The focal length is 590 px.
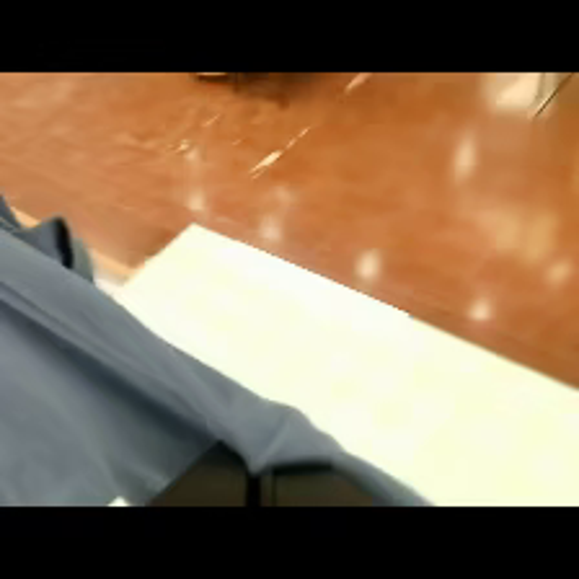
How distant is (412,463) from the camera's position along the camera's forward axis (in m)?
0.721

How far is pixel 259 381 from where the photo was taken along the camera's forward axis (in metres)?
0.845

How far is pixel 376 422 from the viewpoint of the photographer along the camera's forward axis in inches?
30.20
